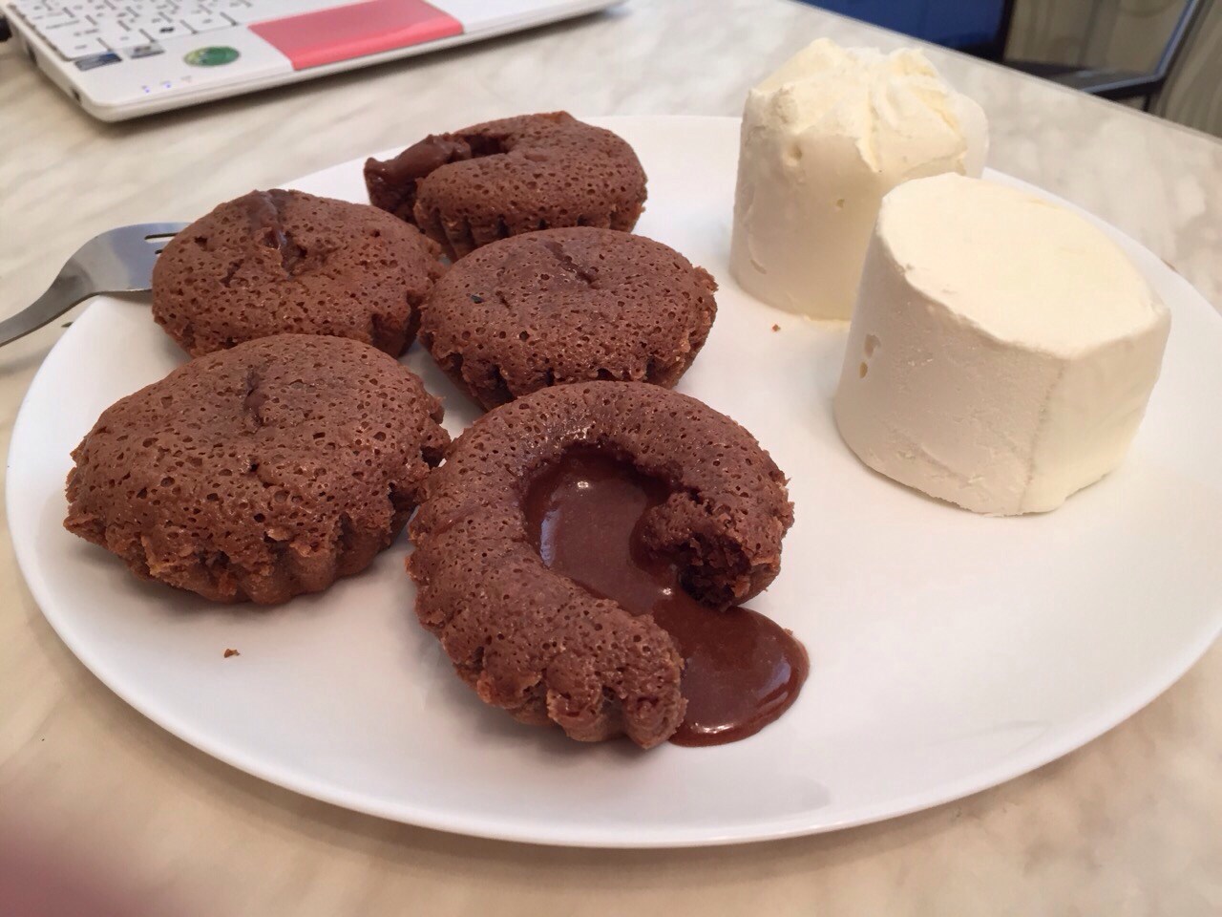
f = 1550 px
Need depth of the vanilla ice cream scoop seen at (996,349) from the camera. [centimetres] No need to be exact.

Looks like 30 cm.

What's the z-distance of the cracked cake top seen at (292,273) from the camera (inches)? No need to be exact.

It's 13 in away.

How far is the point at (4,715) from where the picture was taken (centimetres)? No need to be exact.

Approximately 28 cm.

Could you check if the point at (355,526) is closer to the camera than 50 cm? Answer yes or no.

Yes.

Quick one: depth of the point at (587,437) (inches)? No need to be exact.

That's 12 in.

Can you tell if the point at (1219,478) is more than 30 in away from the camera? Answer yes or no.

No.

